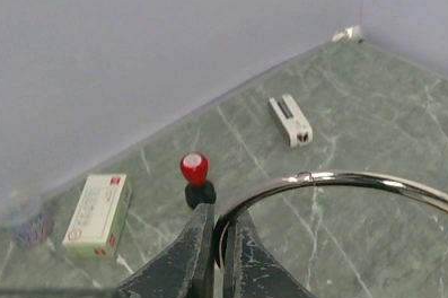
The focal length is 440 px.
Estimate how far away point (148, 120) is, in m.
0.71
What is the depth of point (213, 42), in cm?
71.7
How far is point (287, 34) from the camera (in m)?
0.81
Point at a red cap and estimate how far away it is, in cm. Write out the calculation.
Pixel: (194, 165)
Edges: (191, 182), (195, 152)
Size in the image = sqrt((195 - 191)^2 + (182 - 152)^2) = 30 px
Real size ≈ 3.8 cm
Distance = focal length * real size / size in the image = 440 * 3.8 / 30 = 55.7 cm
